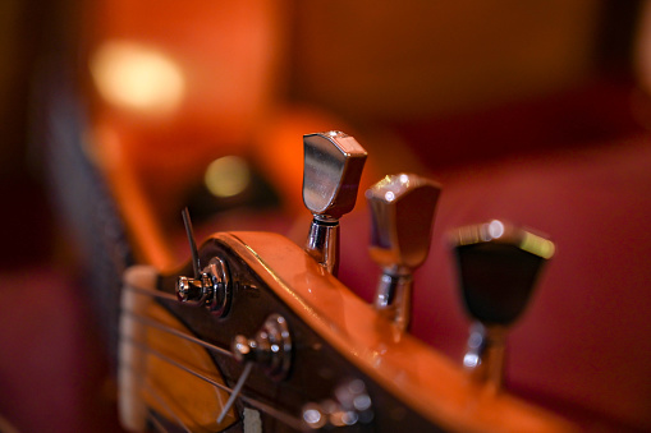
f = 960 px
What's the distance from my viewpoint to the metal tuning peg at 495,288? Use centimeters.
Around 16.8 cm.
